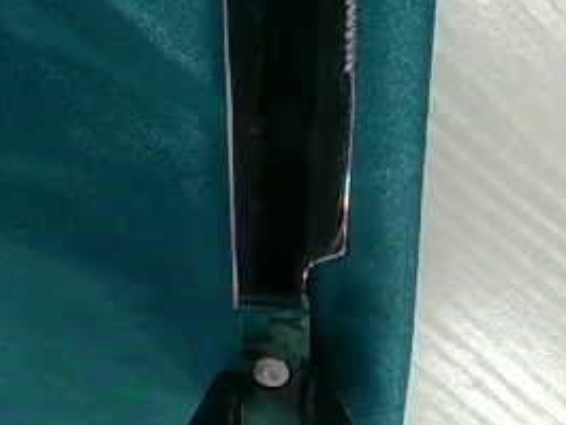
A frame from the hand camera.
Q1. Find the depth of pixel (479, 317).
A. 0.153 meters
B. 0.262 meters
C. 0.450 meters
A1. A. 0.153 meters

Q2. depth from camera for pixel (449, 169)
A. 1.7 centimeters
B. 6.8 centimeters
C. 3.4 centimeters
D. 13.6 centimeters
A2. D. 13.6 centimeters

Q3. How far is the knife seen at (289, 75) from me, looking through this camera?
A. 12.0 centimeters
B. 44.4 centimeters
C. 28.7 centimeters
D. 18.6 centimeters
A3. A. 12.0 centimeters

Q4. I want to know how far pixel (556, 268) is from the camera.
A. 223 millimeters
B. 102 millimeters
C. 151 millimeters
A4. C. 151 millimeters

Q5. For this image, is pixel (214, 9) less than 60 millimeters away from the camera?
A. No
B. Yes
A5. A. No

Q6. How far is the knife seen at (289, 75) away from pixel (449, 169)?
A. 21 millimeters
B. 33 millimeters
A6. B. 33 millimeters

